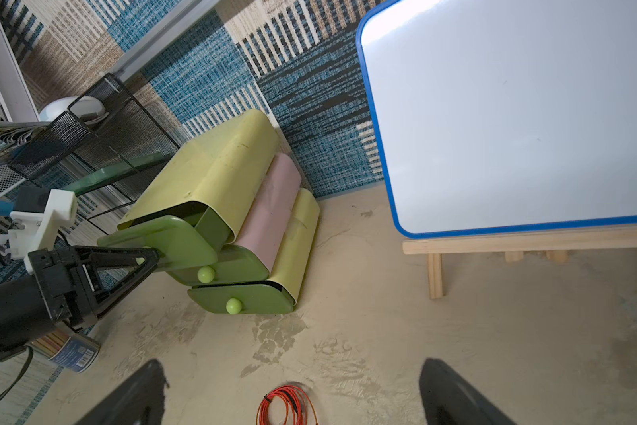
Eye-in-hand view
**So is the whiteboard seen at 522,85 left of the fingers, or right of them?**
right

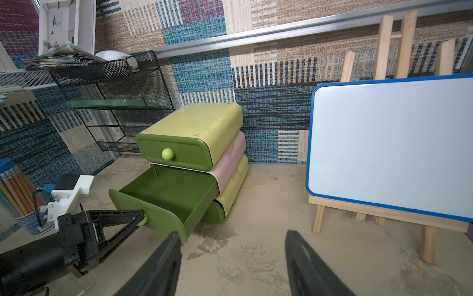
**So is the drawer seen at 188,140 left of the fingers, or right of them?**
left

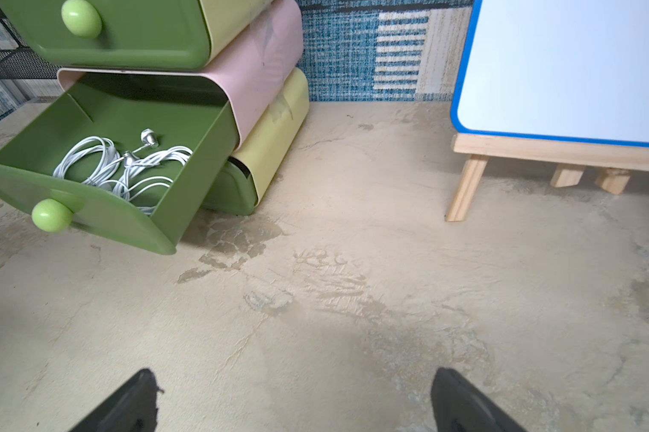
**So is the round light-green knob seen at 79,15 left of the fingers, or right of them?**
left

